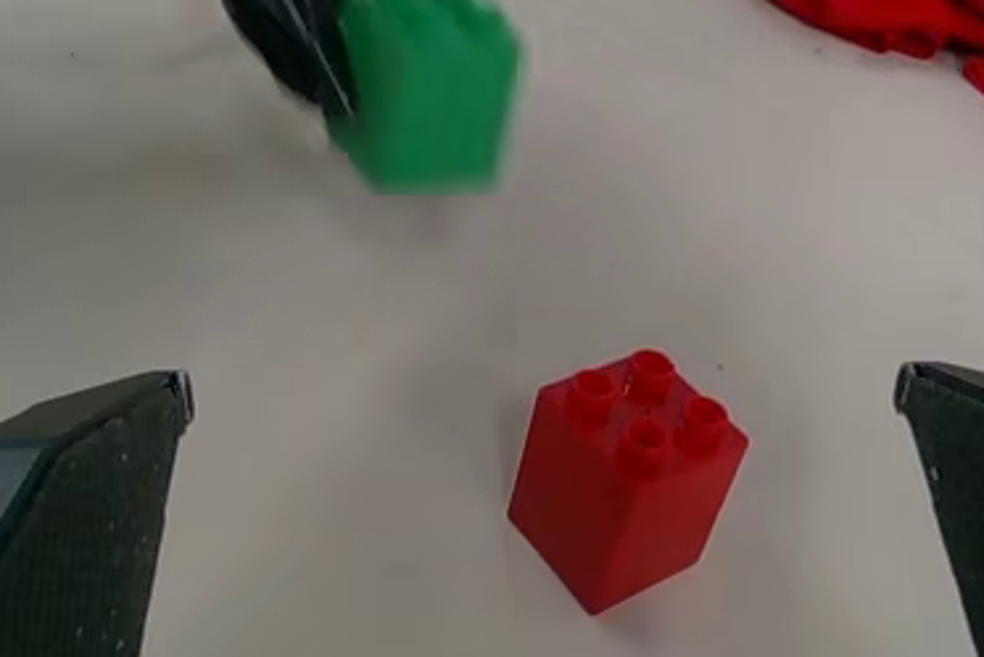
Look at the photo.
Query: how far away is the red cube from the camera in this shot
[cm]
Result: approximately 20 cm
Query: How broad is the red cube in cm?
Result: approximately 5 cm
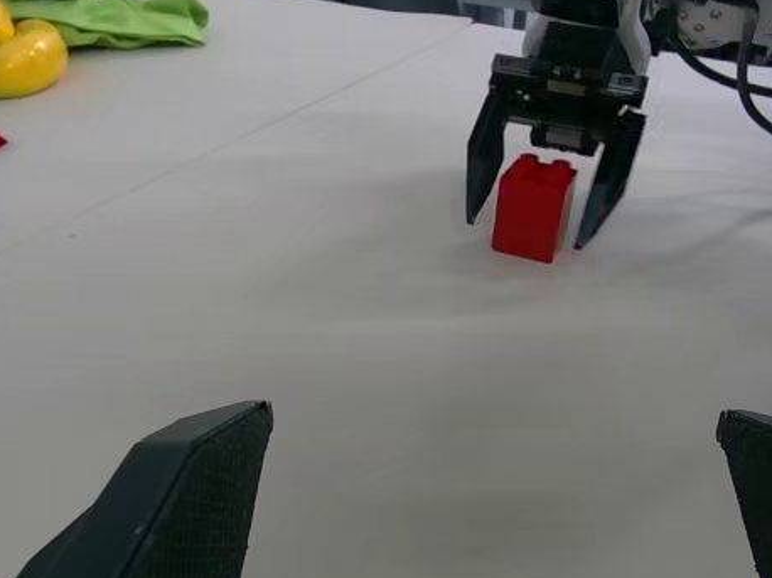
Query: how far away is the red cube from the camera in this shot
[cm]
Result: approximately 31 cm
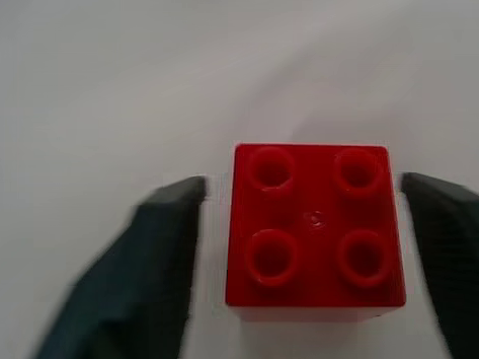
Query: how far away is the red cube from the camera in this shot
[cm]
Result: approximately 9 cm
